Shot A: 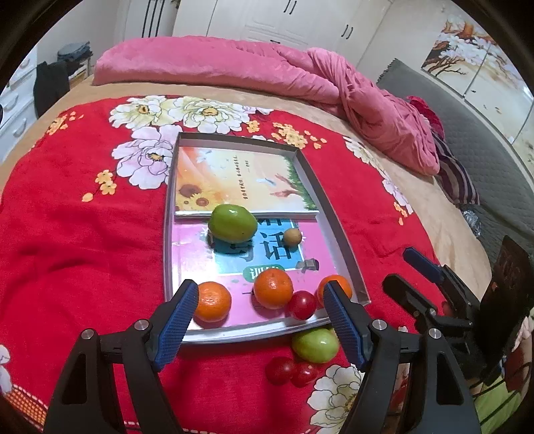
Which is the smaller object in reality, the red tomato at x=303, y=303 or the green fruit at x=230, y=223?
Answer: The red tomato
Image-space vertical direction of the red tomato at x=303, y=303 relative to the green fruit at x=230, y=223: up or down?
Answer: Down
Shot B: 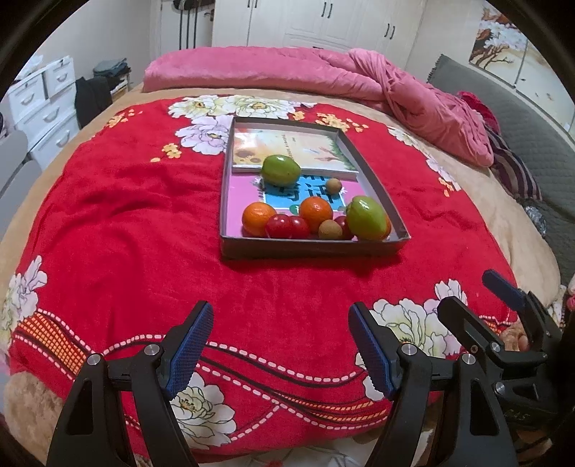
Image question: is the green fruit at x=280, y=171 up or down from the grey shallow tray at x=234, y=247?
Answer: Up
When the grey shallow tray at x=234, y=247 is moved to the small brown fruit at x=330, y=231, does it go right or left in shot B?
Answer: Right
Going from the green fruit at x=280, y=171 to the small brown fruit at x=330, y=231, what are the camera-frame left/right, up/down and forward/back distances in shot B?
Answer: 5.2 cm right / 8.0 cm down / 5.0 cm back
